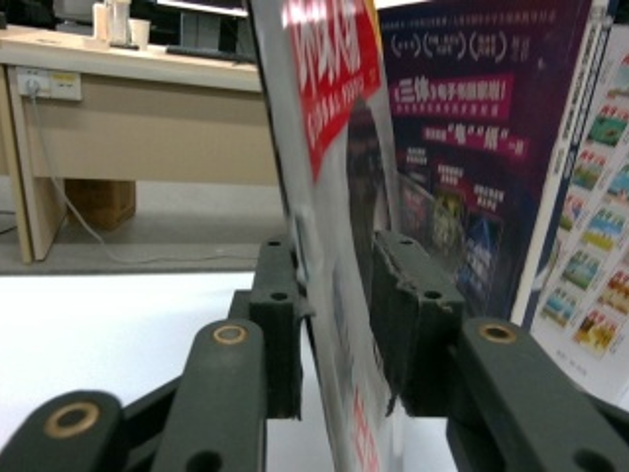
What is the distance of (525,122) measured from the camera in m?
0.217

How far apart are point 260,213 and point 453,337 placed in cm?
219.5

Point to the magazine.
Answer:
[333,197]

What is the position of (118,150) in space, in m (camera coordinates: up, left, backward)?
(0.291, 0.665, -1.424)

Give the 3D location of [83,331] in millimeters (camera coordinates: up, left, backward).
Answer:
(-73, 177, -320)

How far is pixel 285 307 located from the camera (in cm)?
7.7

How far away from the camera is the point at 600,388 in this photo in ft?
1.106

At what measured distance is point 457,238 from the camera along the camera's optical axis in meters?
0.300

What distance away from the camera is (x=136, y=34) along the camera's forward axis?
154.7cm

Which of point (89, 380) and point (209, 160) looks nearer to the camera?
point (89, 380)

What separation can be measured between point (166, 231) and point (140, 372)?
5.525 feet

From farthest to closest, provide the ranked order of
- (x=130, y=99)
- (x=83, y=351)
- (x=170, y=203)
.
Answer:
(x=170, y=203), (x=130, y=99), (x=83, y=351)

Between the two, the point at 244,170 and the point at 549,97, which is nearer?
the point at 549,97

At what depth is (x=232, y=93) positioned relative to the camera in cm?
144.2

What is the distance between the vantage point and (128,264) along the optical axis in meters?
1.591

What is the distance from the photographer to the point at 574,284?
13.90 inches

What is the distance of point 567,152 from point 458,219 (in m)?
0.100

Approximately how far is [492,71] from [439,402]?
20.6 centimetres
